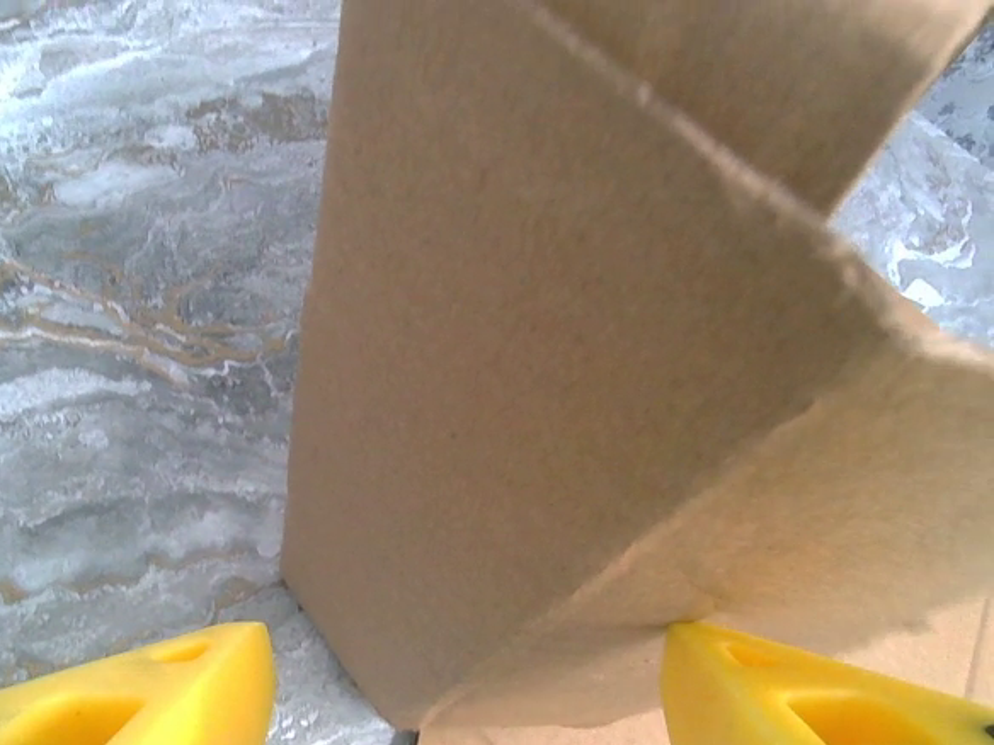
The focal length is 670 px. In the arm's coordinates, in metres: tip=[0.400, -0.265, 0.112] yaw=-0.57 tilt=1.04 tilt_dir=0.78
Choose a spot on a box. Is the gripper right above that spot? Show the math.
Box: at (613, 400)
Spot straight below the gripper: (342, 730)
Gap right in the picture: about -0.003 m
Gap up in the picture: about 0.014 m
Picture right, in the arm's axes = (cos(yaw), sin(yaw)) = (cos(-0.57), sin(-0.57)) = (0.842, -0.540)
Picture up, in the arm's axes = (-sin(yaw), cos(yaw)) = (0.540, 0.842)
Move = gap right * picture right + gap up * picture up = -0.003 * (0.842, -0.540) + 0.014 * (0.540, 0.842) = (0.005, 0.013) m
New position = tip + move = (0.400, -0.265) + (0.005, 0.013) = (0.405, -0.252) m
Length of the move = sqrt(0.005^2 + 0.013^2) = 0.014 m
Lined up (within 0.02 m)? 0.014 < 0.02, so yes
